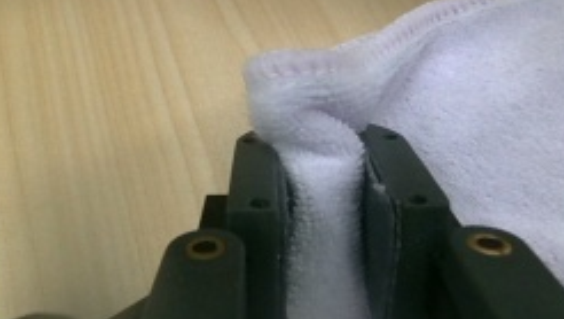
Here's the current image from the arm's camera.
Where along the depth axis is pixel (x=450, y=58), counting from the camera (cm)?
It's roughly 12.0cm from the lens.
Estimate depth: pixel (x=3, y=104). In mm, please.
About 142mm from the camera.
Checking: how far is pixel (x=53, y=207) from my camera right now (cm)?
Estimated at 12.5cm.
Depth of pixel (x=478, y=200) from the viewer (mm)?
It's roughly 97mm from the lens.
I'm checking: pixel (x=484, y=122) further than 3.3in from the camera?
Yes
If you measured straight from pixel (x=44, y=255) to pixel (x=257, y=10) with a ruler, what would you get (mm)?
The distance is about 90mm.
